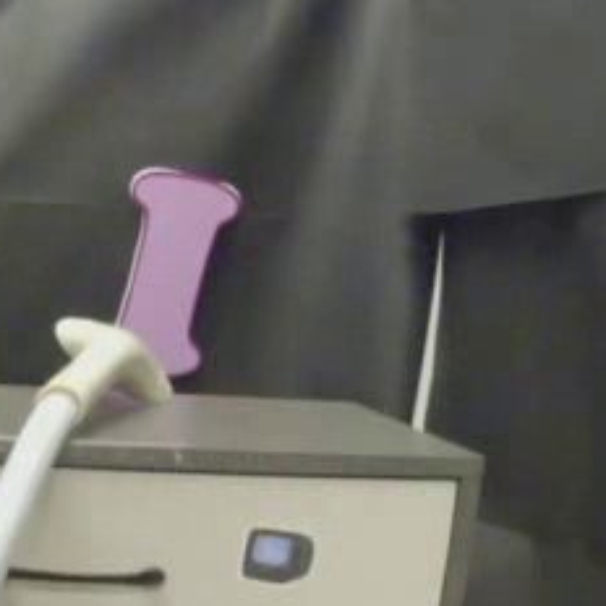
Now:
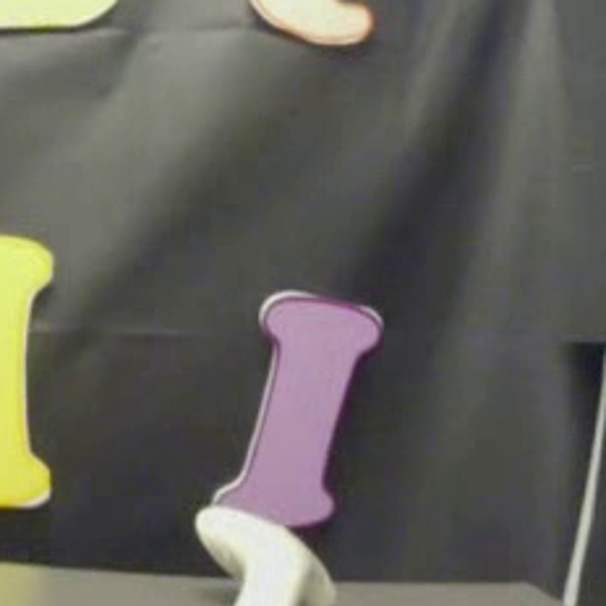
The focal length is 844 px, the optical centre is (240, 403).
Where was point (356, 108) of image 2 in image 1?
[221, 19]
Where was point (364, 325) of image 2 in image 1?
[224, 198]
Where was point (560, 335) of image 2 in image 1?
[399, 209]
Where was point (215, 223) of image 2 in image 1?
[97, 113]
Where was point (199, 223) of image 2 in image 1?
[82, 114]
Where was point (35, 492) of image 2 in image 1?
out of view
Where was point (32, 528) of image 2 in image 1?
out of view
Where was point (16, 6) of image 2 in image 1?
out of view
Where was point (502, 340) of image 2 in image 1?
[346, 215]
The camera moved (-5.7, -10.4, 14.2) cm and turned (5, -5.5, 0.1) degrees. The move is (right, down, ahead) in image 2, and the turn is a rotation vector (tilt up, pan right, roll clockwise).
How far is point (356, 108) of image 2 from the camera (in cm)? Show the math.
Same point in image 1: (221, 19)
Lens distortion: too large to triangulate
Depth ≈ 89.6 cm
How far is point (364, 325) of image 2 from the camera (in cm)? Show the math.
Same point in image 1: (224, 198)
Lens distortion: too large to triangulate
Depth ≈ 91.8 cm
